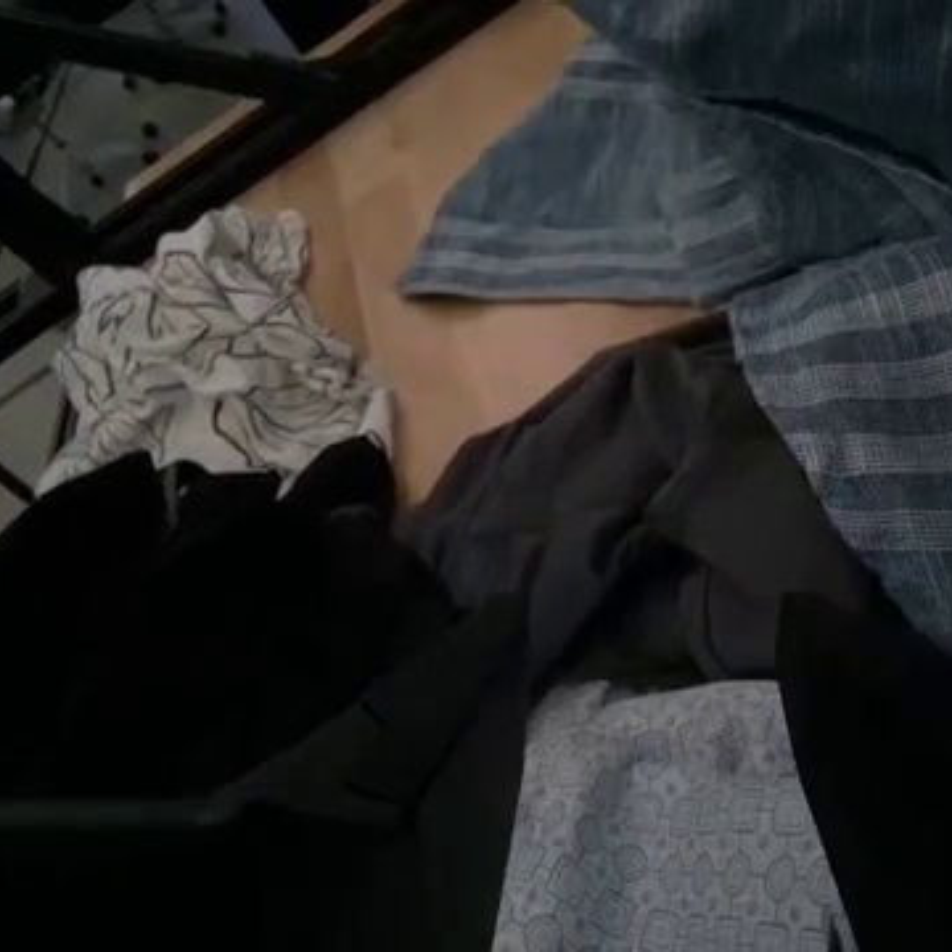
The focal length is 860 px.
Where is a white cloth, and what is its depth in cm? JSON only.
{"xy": [207, 374], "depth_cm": 36.3}
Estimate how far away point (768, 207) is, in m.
0.248
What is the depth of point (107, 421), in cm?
36.3
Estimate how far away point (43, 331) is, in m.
0.629
